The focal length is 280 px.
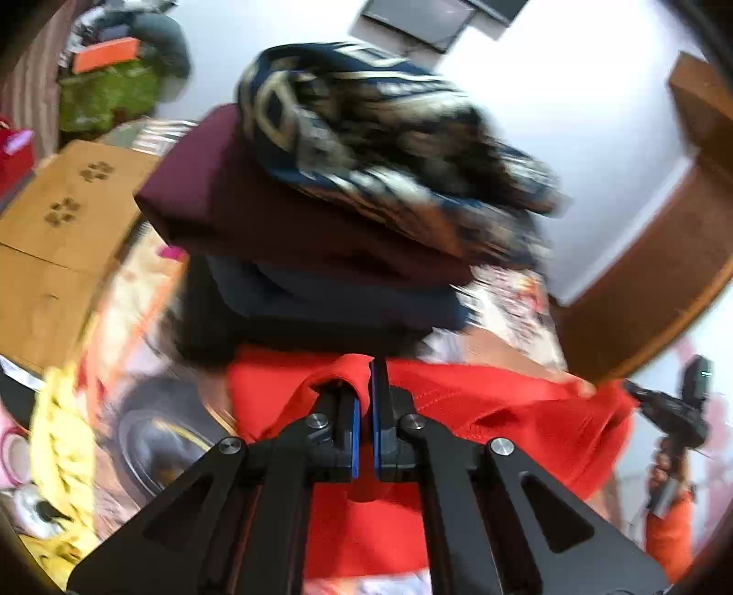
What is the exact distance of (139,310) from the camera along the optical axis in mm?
208

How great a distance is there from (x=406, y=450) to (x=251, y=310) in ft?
0.473

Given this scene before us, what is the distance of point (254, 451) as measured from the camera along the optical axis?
2.60 inches

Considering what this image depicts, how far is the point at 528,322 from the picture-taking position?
550 millimetres

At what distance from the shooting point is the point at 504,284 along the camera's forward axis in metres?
0.586

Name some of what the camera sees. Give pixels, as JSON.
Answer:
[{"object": "red garment", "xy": [481, 403]}]

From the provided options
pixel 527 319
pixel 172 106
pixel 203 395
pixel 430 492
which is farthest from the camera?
pixel 172 106

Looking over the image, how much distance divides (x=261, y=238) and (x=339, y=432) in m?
0.090

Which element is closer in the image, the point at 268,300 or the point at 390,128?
the point at 390,128

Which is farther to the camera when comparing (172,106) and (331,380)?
(172,106)

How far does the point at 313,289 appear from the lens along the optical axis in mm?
182

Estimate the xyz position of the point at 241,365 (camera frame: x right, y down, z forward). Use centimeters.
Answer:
(-9.7, 5.5, 19.8)

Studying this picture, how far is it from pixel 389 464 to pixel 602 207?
6.905 feet

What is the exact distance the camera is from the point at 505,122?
41.51 inches

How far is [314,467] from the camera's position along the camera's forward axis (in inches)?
2.47

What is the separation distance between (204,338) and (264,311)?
72 mm

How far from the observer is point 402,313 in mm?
227

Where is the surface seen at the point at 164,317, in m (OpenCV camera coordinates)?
(-0.181, 0.020, 0.204)
